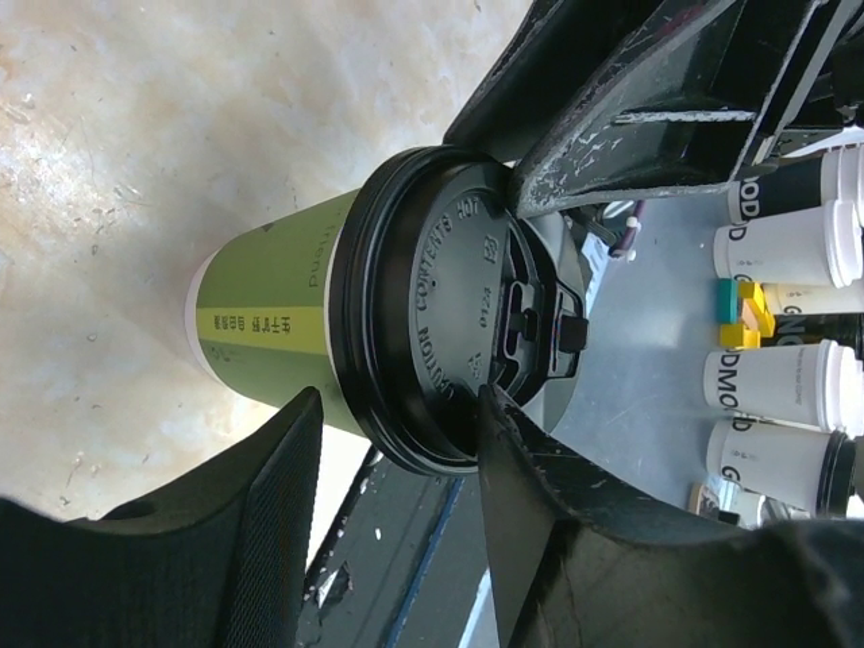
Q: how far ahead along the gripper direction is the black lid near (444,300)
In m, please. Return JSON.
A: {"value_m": 0.012}
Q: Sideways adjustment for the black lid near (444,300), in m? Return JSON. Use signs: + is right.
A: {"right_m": 0.011}
